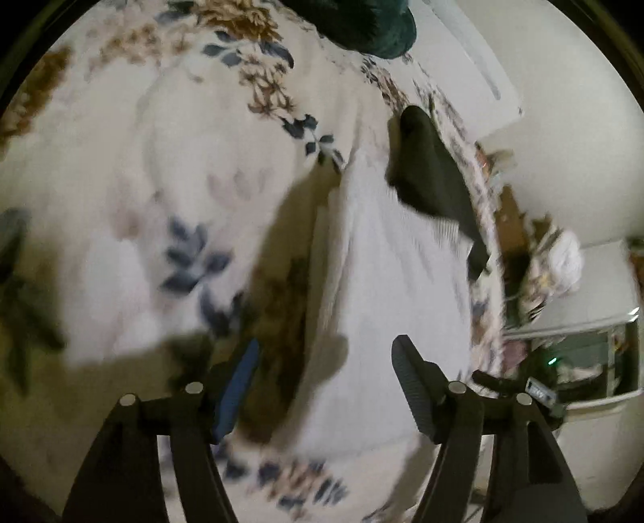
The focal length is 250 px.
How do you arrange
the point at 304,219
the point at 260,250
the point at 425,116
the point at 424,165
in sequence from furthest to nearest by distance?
the point at 425,116
the point at 424,165
the point at 304,219
the point at 260,250

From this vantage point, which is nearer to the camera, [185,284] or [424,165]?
[185,284]

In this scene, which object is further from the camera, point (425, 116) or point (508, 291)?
point (508, 291)

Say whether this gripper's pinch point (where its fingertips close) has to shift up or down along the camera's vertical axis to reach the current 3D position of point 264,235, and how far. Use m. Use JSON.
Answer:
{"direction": "up", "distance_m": 0.063}

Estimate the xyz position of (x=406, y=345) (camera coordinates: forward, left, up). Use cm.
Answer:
(10.7, -3.9, -3.4)

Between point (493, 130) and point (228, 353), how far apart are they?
1.838m

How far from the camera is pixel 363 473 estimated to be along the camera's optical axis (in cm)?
19.3

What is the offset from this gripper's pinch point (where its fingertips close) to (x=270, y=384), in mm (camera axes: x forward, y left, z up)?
(27, 36, -43)

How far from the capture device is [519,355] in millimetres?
1869

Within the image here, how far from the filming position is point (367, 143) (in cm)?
29.1

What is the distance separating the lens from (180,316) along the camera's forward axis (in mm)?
127

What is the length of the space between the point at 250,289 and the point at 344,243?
0.070 m

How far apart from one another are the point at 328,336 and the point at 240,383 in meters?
0.067

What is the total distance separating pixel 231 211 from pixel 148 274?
0.072m

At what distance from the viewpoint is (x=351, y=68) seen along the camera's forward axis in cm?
32.4

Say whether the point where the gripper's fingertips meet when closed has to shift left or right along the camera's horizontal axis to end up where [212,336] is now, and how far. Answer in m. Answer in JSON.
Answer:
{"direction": "left", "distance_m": 0.068}

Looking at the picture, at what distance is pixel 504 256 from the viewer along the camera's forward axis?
5.558ft

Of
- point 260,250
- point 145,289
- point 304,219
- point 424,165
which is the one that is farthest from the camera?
point 424,165

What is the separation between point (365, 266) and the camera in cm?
17.0

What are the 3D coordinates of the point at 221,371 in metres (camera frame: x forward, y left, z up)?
(0.086, 0.040, -0.039)

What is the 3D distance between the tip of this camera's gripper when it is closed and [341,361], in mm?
26

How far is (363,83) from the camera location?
0.335 metres

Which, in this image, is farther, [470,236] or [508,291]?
[508,291]

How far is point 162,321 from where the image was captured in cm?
11.9

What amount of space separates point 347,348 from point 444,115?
1.020 m

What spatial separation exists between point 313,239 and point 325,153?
10.2cm

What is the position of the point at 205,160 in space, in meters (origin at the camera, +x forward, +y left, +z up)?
(0.151, 0.085, 0.082)
